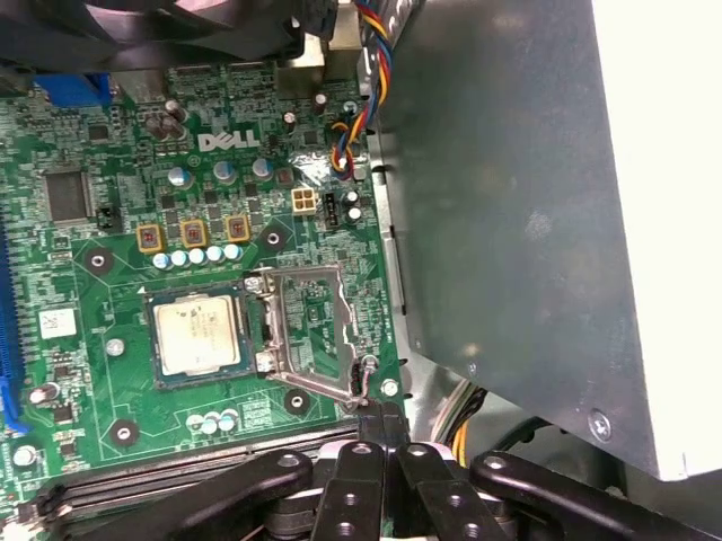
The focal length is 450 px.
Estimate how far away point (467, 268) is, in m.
0.141
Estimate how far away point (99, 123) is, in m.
0.193
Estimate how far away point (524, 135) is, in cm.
10.0
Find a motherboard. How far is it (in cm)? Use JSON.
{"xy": [188, 254], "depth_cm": 19.3}
